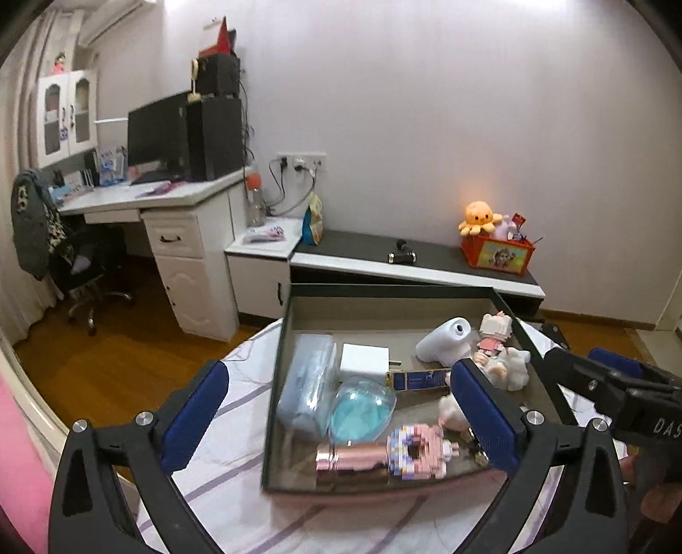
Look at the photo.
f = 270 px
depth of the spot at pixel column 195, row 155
0.921m

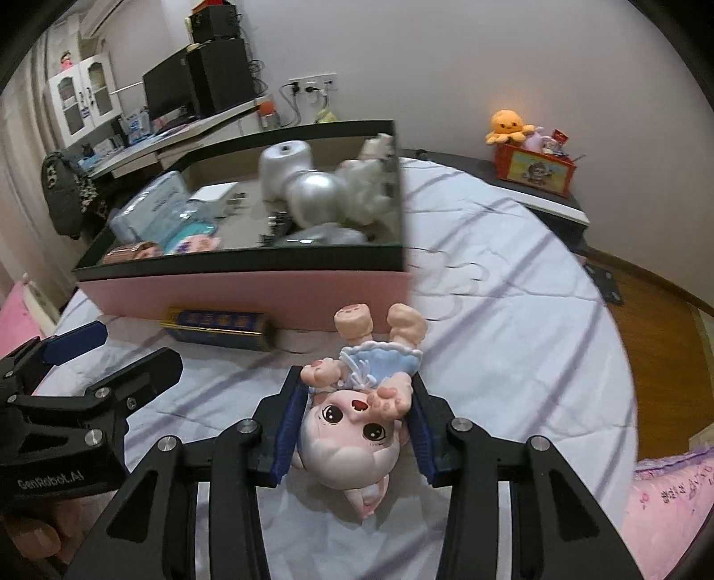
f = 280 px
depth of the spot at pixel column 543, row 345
0.131m

